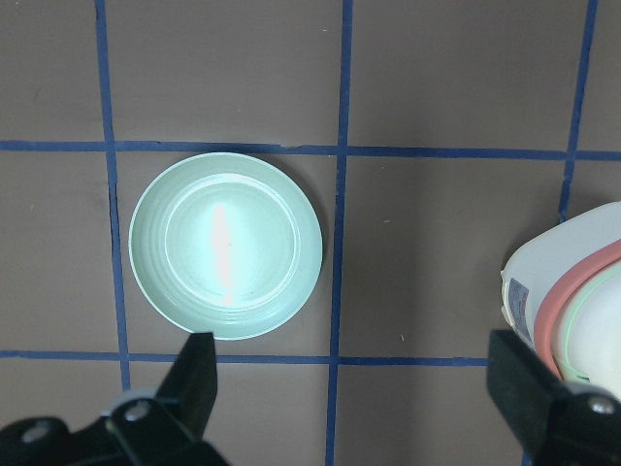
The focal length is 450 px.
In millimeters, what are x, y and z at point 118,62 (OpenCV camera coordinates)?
(-201, -174, 459)

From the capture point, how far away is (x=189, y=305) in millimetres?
491

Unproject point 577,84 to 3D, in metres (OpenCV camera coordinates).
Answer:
(0.276, -0.154, 0.468)

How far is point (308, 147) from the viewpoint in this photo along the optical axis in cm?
47.3

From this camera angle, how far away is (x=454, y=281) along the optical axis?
49.7 cm

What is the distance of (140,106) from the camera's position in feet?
1.528

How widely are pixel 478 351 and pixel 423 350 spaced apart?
6.3 cm

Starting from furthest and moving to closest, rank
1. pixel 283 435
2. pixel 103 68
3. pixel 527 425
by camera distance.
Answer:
pixel 283 435 → pixel 103 68 → pixel 527 425

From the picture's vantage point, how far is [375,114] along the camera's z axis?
18.49 inches

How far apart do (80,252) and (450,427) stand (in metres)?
0.462

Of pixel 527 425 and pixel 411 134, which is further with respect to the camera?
pixel 411 134

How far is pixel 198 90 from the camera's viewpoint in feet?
1.522

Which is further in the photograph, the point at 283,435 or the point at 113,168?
the point at 283,435

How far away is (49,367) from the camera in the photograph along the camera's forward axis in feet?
1.657

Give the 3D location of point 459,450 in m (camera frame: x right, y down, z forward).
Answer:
(0.170, 0.257, 0.525)

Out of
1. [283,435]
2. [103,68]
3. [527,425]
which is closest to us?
[527,425]

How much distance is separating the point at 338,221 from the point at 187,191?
0.534 feet

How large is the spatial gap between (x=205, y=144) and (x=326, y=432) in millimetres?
352

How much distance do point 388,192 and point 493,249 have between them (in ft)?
0.432

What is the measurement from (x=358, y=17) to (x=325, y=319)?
0.320 meters

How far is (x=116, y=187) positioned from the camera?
0.477 metres

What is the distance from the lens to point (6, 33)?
45.4 centimetres
